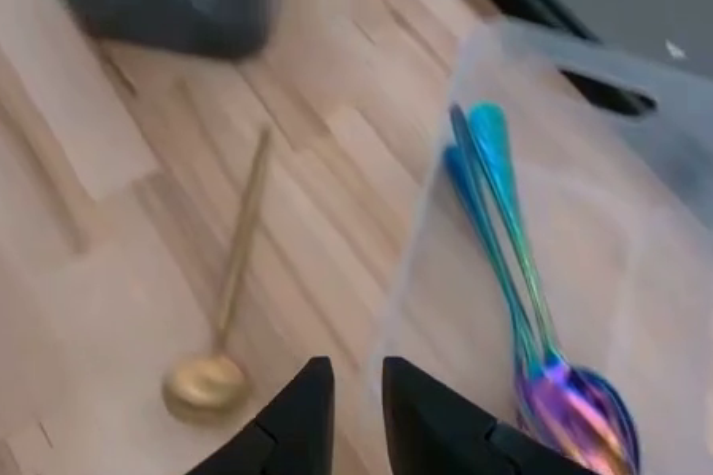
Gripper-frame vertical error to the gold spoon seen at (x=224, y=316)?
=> 5.2 cm down
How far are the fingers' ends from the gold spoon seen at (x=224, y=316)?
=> 16.4 cm
